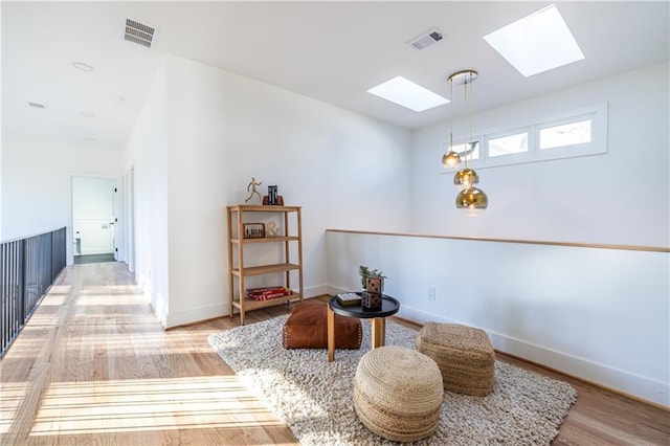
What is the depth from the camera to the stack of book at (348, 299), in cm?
229.9
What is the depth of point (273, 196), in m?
3.590
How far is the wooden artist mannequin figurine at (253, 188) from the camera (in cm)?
361.7
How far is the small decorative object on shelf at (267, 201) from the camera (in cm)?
364.1
